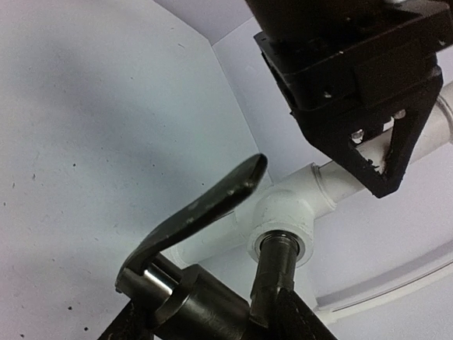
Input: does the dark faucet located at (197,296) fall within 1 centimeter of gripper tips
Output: No
